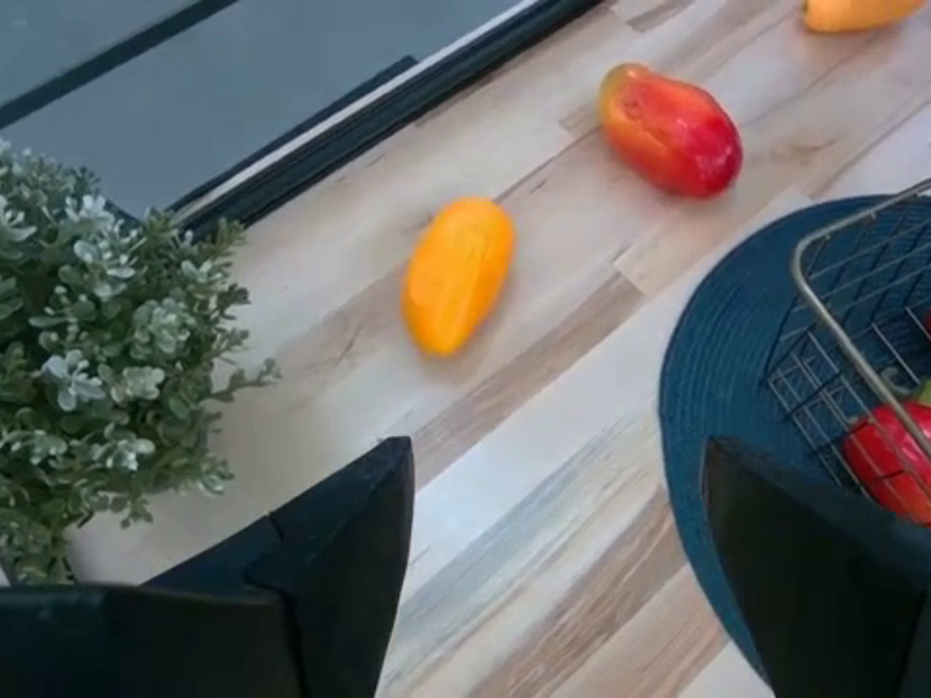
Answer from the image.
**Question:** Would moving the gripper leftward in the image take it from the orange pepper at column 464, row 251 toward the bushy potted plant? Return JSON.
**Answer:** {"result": "yes"}

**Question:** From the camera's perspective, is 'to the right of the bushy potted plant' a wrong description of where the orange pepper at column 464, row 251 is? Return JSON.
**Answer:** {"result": "no"}

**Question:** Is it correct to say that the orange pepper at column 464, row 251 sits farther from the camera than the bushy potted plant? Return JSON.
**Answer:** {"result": "yes"}

